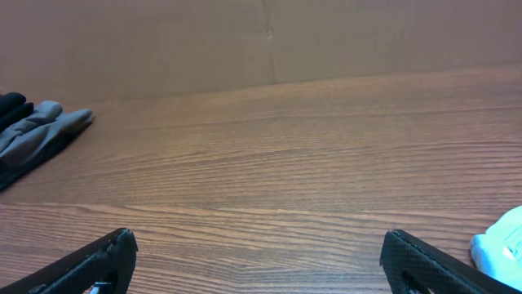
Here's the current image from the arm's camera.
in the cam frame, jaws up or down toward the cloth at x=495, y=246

Going by the hand-eye camera, the hand must shift toward the cloth at x=495, y=246 down.

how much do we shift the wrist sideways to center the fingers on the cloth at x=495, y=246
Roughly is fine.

Centering the tool tip on the cloth at x=495, y=246 calls for a sideways translation of 19 centimeters to the right.

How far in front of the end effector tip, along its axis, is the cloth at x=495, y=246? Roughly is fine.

For the fingertips to be even with the cloth at x=495, y=246, the arm must advance 9 centimeters.

